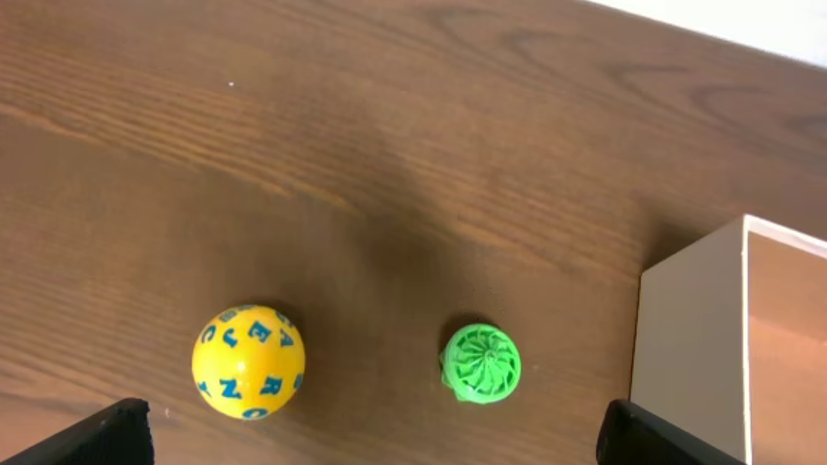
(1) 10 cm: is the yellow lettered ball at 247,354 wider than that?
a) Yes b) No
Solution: b)
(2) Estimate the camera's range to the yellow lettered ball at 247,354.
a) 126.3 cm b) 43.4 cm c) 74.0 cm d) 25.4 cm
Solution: d)
